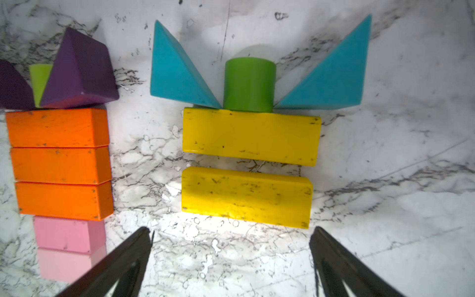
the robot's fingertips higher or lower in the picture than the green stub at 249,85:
lower
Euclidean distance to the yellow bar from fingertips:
5.9 cm
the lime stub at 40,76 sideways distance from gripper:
14.8 cm to the left
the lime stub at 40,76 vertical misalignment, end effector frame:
7.4 cm up
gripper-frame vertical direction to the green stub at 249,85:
up
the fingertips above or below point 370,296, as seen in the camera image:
above
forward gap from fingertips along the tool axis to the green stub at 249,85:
4.6 cm
